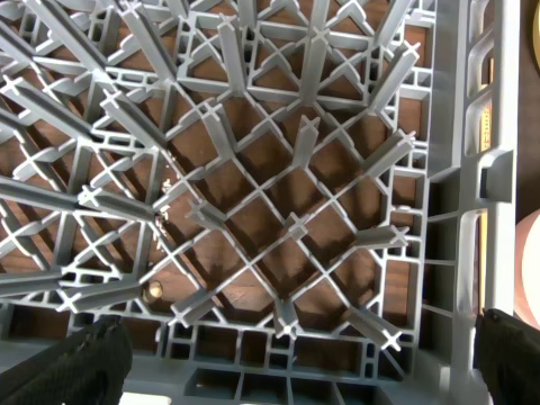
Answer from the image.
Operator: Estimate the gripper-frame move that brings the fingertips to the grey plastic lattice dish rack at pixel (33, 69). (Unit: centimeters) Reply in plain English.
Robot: In the gripper's own frame, the offset from the fingertips to the grey plastic lattice dish rack at pixel (33, 69) is 20.1 cm left, 4.3 cm up and 22.0 cm forward.
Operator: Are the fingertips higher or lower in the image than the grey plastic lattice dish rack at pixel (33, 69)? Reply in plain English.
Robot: In the image, the fingertips appear lower than the grey plastic lattice dish rack at pixel (33, 69).
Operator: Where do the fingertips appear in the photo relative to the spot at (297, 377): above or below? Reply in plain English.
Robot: In the photo, the fingertips are above the spot at (297, 377).
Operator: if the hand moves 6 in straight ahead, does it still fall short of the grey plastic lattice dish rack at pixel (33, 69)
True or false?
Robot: True
